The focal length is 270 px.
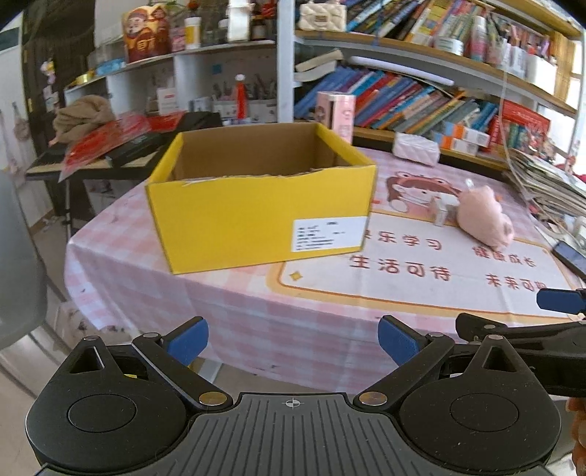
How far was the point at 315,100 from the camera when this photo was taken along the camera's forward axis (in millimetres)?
732

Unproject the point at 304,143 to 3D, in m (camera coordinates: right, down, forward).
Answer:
(0.017, -0.185, 0.438)

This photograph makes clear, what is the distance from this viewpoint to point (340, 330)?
10.75 inches

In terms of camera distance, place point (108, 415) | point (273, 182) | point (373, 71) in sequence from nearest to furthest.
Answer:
point (108, 415), point (273, 182), point (373, 71)

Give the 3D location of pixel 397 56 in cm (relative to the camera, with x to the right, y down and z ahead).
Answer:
(31.0, -59.5, 62.7)

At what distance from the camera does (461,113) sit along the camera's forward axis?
2.059 feet

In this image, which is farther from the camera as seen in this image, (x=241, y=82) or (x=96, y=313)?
(x=241, y=82)

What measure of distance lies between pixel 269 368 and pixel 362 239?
22.0 cm

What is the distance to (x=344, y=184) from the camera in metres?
0.27

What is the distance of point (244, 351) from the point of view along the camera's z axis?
353 mm

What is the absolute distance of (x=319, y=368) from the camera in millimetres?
327

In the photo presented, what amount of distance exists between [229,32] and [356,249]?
0.65m

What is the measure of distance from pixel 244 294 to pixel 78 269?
1.136ft

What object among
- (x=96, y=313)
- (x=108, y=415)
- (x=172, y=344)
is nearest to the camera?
(x=108, y=415)

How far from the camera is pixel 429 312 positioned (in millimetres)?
263

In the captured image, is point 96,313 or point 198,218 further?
point 96,313

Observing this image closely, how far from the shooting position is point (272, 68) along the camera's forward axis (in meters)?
0.86

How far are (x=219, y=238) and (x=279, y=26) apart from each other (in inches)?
25.21

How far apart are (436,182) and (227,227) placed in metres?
0.49

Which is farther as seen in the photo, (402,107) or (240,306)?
(402,107)

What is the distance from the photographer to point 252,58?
0.85 metres

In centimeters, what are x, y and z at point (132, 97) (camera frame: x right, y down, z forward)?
(-74.0, -70.6, 93.7)

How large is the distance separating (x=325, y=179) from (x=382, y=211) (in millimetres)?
197
